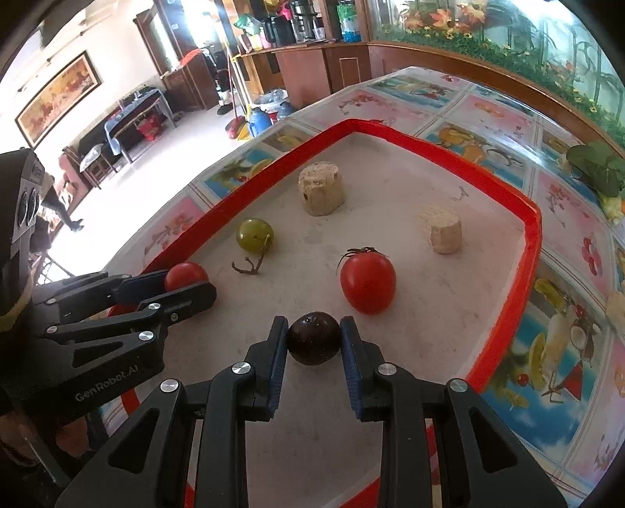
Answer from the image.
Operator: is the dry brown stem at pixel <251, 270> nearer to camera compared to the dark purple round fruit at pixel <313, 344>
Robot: No.
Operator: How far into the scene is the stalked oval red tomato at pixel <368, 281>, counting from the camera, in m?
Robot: 0.118 m.
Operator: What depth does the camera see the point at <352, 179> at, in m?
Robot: 0.194 m.
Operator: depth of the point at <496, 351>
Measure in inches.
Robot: 3.3 in.
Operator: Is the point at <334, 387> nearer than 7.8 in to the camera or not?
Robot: Yes.
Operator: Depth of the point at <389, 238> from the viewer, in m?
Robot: 0.157 m.
